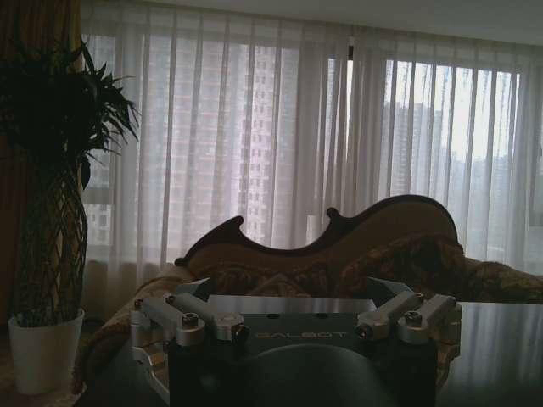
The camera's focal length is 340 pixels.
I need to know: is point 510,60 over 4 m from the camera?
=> no
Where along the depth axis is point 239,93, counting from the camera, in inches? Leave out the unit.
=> 96.5
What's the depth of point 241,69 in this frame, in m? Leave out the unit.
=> 2.445
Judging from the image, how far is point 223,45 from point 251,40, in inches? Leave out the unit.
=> 8.2
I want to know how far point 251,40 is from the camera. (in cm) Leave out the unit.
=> 244.6
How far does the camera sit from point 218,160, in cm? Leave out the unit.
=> 245.0
